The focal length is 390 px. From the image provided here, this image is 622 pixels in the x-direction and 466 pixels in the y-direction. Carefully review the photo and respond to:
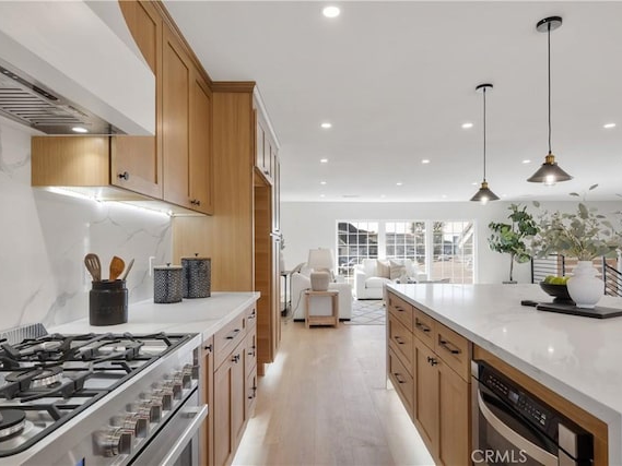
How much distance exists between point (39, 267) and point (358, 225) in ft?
30.6

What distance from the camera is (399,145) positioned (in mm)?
4626

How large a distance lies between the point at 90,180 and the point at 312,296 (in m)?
4.84

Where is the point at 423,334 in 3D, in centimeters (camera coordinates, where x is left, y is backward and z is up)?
(-61, -212, -55)

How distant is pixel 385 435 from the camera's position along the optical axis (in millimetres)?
2542

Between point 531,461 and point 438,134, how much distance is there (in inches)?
142

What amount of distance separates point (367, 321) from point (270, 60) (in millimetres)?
4914

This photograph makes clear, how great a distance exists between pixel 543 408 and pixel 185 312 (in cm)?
154

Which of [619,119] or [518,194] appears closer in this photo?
[619,119]

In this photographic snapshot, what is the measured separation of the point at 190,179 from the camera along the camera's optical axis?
2338 millimetres

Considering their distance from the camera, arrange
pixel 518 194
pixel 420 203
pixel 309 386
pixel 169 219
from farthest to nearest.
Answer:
pixel 420 203 → pixel 518 194 → pixel 309 386 → pixel 169 219

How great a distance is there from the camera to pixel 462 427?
154 centimetres

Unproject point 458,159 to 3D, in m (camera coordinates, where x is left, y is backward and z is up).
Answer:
(-2.03, -5.35, 1.01)

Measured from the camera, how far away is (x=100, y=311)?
5.34 feet

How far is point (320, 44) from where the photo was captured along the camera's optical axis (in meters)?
2.27

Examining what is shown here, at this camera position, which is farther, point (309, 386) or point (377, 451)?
point (309, 386)

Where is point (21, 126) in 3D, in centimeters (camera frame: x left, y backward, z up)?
(103, -141, 38)

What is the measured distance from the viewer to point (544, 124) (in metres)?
3.79

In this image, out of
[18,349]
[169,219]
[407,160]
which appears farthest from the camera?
[407,160]

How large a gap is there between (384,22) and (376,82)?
77 cm

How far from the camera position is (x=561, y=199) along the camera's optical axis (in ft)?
32.3

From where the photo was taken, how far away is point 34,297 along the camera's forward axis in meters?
1.48

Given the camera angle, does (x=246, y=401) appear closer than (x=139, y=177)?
No
